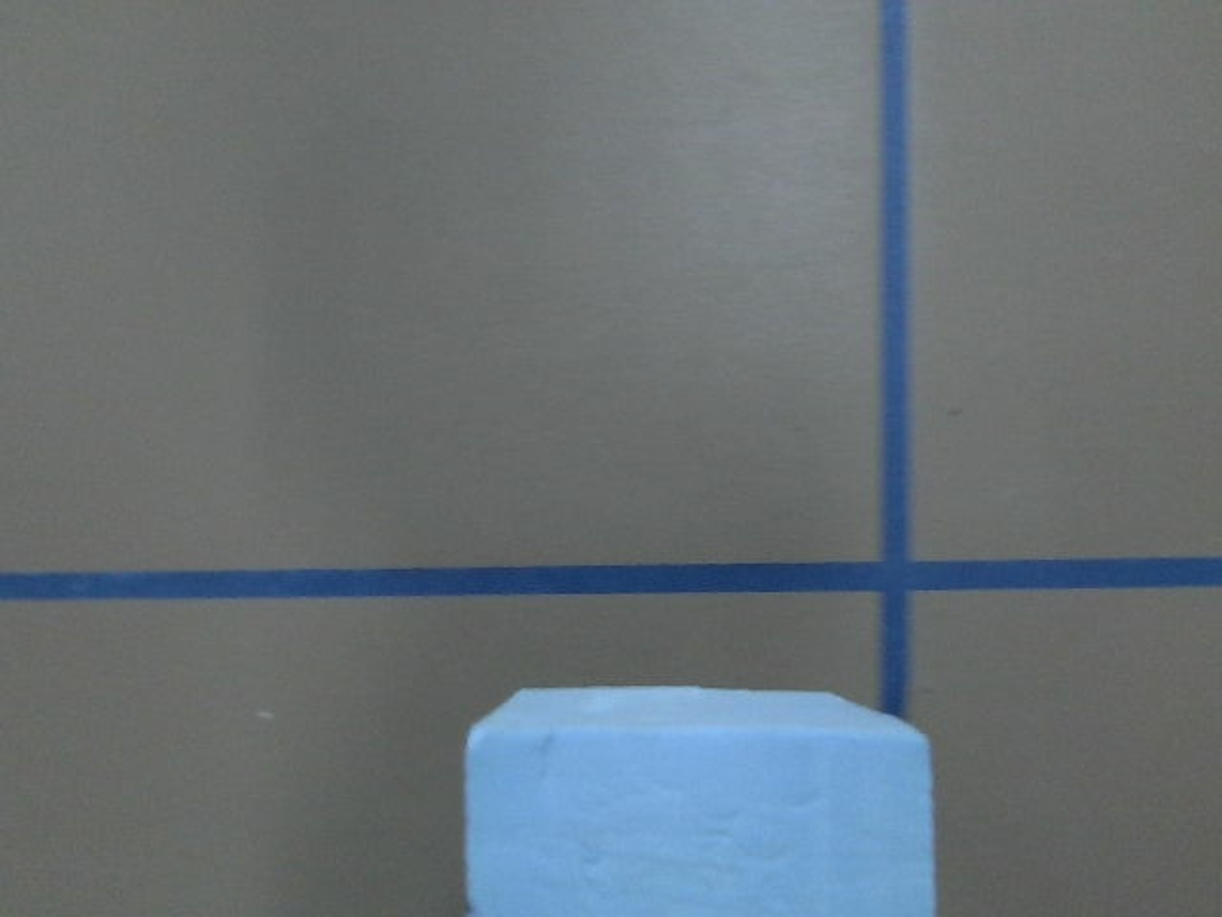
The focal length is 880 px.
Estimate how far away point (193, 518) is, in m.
0.310
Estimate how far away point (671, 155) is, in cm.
31.7
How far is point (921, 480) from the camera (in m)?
0.305
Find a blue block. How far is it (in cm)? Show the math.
Position in the image: (621, 801)
Opposite edges: (468, 802), (930, 802)
Span in pixels = 930 − 468 = 462 px
Real span ≈ 5.9 cm
Distance from the camera = focal length × real span / span in pixels = 880 × 5.9 / 462 = 11.2 cm
